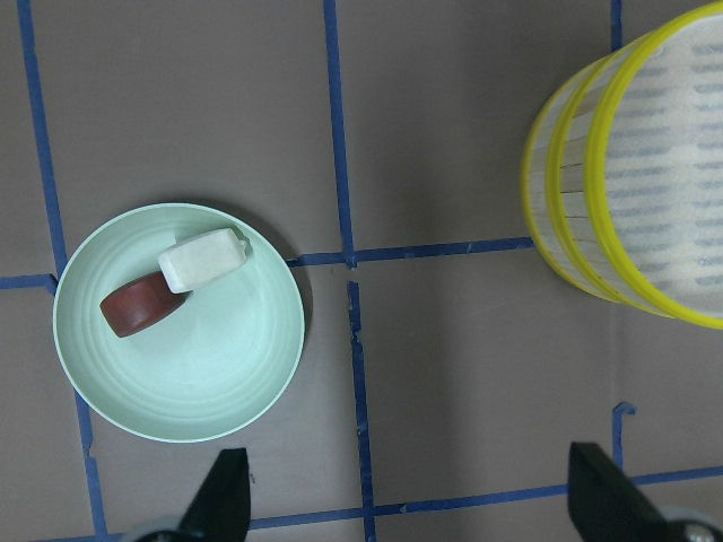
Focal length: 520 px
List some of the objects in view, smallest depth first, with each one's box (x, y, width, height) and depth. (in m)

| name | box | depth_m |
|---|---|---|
| yellow rimmed white basket | [522, 1, 201, 328] | 0.374 |
| white block | [158, 228, 88, 66] | 0.400 |
| dark red block | [99, 271, 86, 67] | 0.409 |
| light green plate | [53, 203, 251, 239] | 0.458 |

